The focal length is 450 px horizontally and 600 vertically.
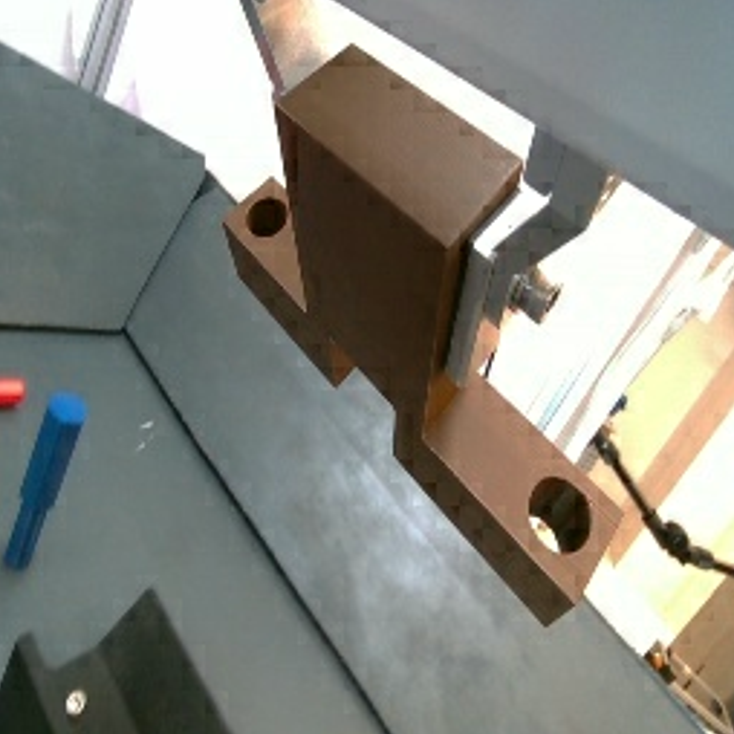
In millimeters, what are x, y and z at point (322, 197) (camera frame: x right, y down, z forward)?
(-13, -36, 129)

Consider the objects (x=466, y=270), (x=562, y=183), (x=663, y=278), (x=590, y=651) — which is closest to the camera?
(x=562, y=183)

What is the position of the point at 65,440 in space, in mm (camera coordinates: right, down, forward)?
(-182, 33, 266)

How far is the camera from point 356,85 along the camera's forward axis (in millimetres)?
127

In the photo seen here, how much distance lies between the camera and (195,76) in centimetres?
72.3

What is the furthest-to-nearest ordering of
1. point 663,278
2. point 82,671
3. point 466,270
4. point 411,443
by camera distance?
1. point 663,278
2. point 82,671
3. point 411,443
4. point 466,270

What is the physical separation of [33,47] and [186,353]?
62.3 centimetres

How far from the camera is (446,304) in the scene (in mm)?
116

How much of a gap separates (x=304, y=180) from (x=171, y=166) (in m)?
0.557

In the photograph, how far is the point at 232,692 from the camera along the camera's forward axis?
326 millimetres

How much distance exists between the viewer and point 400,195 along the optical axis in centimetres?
10.9

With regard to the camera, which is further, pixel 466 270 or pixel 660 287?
pixel 660 287

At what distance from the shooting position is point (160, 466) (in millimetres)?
434

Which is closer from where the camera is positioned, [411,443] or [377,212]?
[377,212]

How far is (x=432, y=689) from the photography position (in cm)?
40.0

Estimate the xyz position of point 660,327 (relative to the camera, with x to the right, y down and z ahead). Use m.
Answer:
(0.327, -0.033, 0.507)

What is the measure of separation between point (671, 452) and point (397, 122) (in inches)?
53.46

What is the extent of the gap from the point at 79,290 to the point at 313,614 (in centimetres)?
36.2

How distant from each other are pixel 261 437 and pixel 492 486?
374mm

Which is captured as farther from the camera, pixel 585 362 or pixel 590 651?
pixel 585 362

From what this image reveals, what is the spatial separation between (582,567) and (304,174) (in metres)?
0.123

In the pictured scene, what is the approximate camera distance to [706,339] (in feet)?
3.893

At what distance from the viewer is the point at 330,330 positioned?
169 millimetres
